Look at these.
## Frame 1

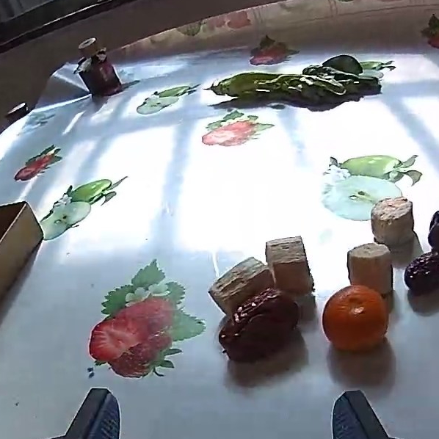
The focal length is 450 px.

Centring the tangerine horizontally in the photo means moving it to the left.
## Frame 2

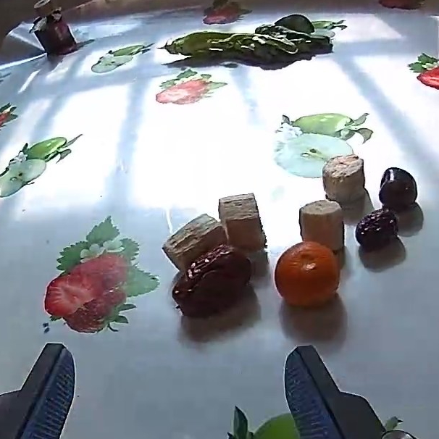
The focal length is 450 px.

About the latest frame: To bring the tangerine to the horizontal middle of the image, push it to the left.
